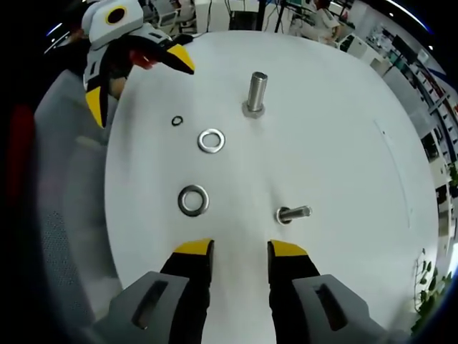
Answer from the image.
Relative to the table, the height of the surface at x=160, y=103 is 0.0 centimetres.
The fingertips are 2.9 centimetres off the table.
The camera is 16.7 centimetres above the table.
